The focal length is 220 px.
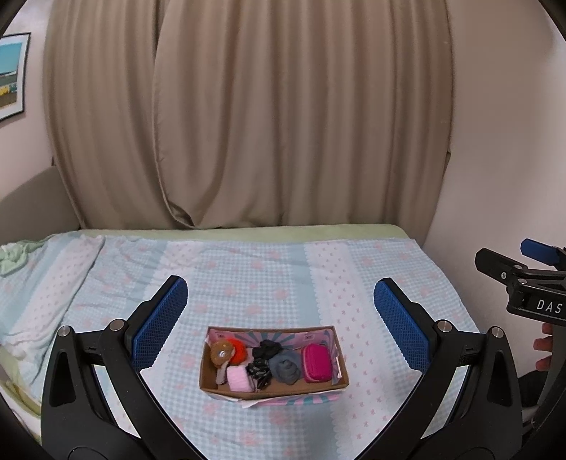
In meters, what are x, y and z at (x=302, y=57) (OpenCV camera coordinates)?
(0.069, -0.600, 0.603)

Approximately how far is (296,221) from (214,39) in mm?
801

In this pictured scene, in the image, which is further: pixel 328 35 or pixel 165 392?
pixel 328 35

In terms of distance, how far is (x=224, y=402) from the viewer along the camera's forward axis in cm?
34.5

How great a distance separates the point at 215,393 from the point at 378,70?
42.85 inches

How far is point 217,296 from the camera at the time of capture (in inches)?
24.19

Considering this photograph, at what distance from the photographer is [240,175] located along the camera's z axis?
810 mm

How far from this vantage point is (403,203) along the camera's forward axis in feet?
2.93

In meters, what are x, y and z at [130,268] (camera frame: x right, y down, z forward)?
(-0.559, 0.147, 0.668)

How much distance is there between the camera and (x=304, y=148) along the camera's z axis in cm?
77.8

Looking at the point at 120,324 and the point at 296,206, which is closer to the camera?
the point at 120,324

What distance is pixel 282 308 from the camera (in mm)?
589

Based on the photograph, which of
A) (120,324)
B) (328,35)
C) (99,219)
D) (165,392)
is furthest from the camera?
(99,219)

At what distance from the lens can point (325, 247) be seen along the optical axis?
83.6 cm

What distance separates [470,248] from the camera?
0.64 m

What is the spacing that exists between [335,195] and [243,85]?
0.57 meters

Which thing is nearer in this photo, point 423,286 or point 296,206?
point 423,286

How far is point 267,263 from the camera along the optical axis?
75.1 centimetres

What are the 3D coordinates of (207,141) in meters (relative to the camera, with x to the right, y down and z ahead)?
(-0.272, -0.313, 0.716)

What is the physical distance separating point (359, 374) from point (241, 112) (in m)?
0.87

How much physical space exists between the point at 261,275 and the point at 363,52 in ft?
2.94

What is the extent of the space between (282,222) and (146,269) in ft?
1.93

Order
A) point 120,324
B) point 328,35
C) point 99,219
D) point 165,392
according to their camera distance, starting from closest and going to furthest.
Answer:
point 120,324, point 165,392, point 328,35, point 99,219
